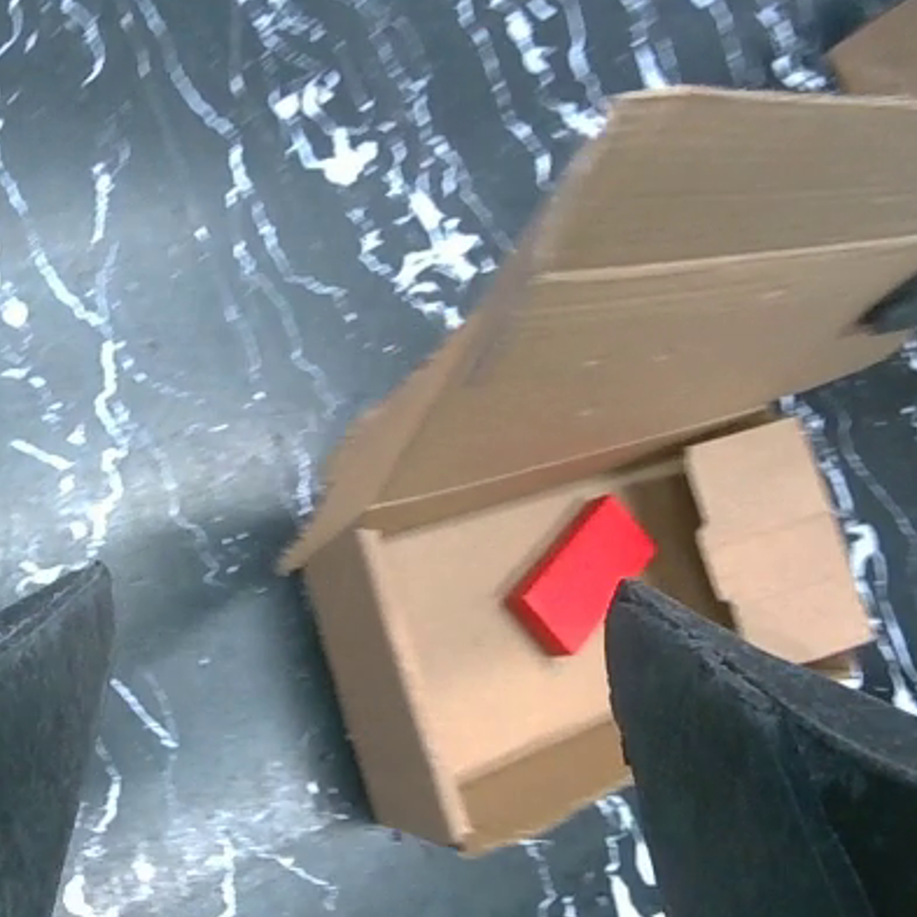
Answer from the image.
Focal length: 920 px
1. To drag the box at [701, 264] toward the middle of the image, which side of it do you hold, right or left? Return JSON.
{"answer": "left"}
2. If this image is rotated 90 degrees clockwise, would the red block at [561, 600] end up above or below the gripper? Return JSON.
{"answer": "below"}
